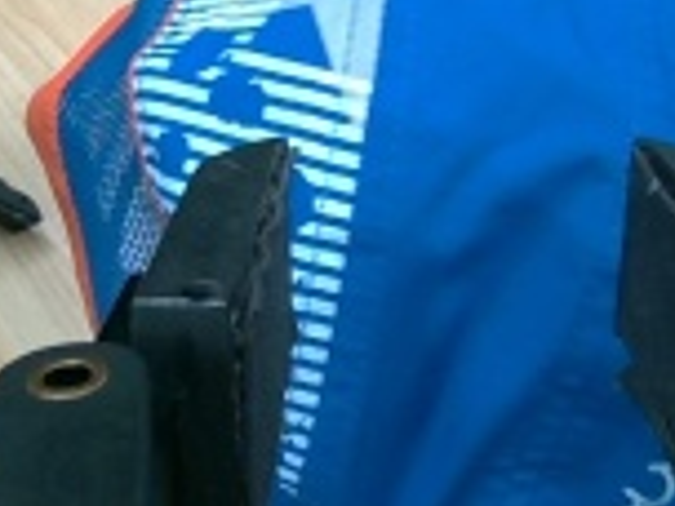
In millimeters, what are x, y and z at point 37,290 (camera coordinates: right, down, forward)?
(-128, 15, 422)

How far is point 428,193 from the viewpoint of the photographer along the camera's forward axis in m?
0.149

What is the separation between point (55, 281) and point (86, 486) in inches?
14.88

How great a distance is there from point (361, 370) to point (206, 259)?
8.0cm

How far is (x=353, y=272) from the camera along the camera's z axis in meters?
0.151

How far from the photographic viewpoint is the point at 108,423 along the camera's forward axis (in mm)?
66

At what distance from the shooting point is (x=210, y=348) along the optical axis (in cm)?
7.4

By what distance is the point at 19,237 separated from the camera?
0.435 meters

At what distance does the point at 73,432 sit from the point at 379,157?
9.1 centimetres

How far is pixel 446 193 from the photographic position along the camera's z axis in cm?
14.9

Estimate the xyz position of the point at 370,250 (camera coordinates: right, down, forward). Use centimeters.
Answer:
(0.5, -0.1, 15.0)

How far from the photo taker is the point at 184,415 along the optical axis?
0.076 metres

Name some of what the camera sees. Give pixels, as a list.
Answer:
- cap [504, 175]

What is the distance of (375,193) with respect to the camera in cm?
14.9
